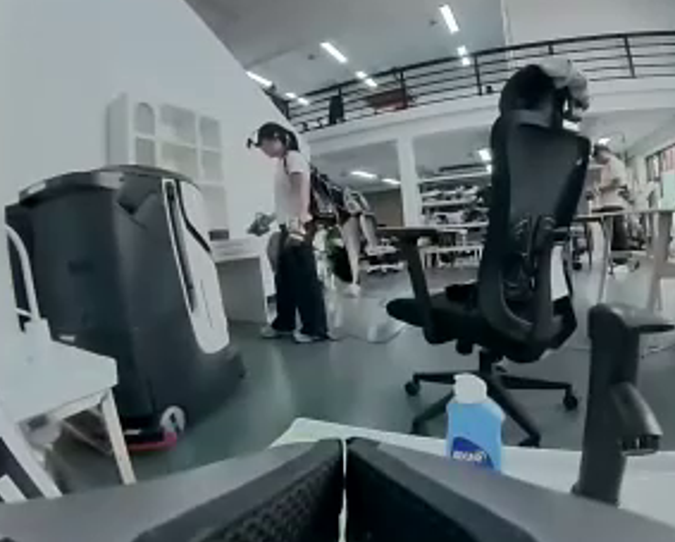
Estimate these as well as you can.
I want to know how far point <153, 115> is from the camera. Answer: About 8.0 ft.
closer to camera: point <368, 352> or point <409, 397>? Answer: Point <409, 397>.
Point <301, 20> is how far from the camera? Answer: About 20.3 ft.
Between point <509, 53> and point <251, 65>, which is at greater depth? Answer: Point <251, 65>.
